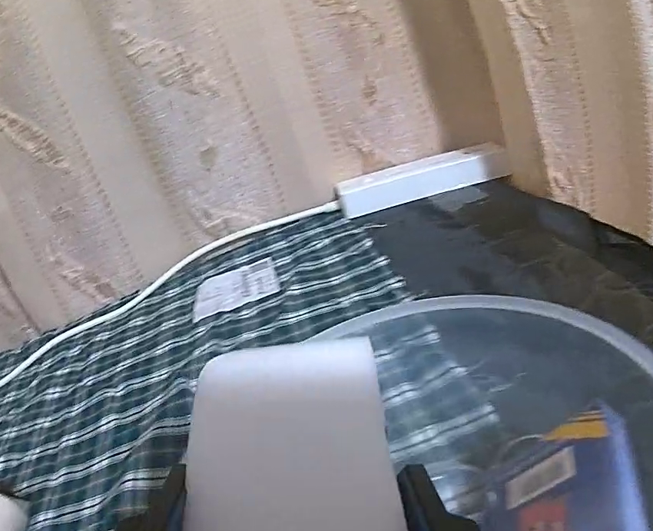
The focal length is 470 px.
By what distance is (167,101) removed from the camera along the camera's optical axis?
41.1 cm

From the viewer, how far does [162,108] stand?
0.413 metres

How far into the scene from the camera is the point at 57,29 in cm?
35.3

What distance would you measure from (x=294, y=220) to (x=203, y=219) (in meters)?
0.098

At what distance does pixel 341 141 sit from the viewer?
48.7 cm

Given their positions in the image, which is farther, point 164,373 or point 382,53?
point 382,53

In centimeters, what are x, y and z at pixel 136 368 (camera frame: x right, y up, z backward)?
(-15.5, -8.0, -35.5)

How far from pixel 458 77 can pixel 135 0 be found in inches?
12.74

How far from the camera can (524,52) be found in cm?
35.1

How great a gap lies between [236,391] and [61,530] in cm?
20.1

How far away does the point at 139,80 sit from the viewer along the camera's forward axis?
0.391 meters

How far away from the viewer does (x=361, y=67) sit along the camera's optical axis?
0.457 metres

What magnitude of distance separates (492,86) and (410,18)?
109 mm

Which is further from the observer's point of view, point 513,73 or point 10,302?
point 10,302

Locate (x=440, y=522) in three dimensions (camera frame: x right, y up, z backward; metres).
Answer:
(0.024, -0.051, -0.084)

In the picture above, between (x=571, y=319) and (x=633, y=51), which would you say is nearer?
(x=571, y=319)

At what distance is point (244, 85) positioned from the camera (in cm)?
43.4

